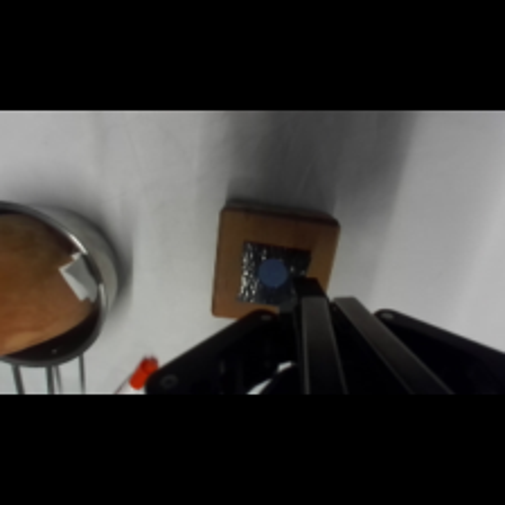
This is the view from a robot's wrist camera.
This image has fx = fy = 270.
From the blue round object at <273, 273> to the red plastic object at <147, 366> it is 0.168 meters.
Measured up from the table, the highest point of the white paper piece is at 0.068 meters.
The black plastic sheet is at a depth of 0.210 meters.
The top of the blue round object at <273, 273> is 0.039 meters above the table.
